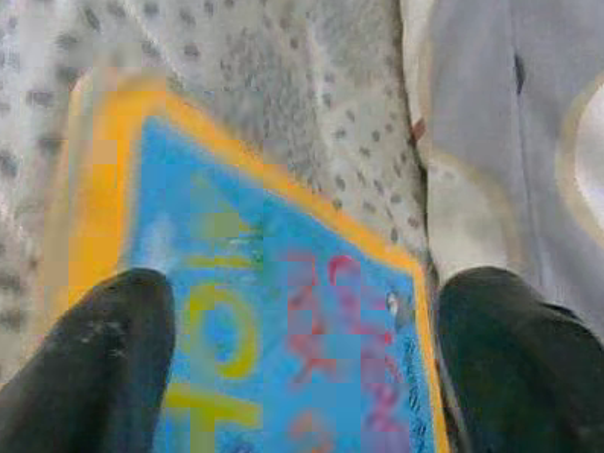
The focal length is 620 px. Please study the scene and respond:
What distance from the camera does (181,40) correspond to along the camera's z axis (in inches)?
9.81

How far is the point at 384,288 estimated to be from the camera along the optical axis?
0.277 metres

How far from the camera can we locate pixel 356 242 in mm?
276

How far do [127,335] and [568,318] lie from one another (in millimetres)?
56

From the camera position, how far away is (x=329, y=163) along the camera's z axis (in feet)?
0.965

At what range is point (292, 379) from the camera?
20.8 cm

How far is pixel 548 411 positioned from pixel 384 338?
195mm

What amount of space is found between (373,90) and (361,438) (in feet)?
0.664

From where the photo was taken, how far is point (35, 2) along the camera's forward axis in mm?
204

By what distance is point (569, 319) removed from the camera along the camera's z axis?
80 mm

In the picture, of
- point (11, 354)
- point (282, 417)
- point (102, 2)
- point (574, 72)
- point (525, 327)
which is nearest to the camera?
point (525, 327)

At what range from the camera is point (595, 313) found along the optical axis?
24.6cm

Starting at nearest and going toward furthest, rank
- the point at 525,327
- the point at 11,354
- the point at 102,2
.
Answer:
1. the point at 525,327
2. the point at 11,354
3. the point at 102,2

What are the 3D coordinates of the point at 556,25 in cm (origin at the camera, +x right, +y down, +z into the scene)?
(12.2, -9.6, 30.8)

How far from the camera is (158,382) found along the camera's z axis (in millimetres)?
92

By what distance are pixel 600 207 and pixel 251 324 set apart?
0.508 ft

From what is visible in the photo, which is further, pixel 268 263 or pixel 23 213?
pixel 268 263

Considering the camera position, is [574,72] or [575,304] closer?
[575,304]

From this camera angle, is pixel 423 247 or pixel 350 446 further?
pixel 423 247

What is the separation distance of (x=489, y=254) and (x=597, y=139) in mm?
67

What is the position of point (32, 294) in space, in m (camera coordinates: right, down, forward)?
(-0.072, 0.018, 0.160)

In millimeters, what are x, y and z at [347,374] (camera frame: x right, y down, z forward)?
(17, 56, 232)

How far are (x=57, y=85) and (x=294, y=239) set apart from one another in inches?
3.95
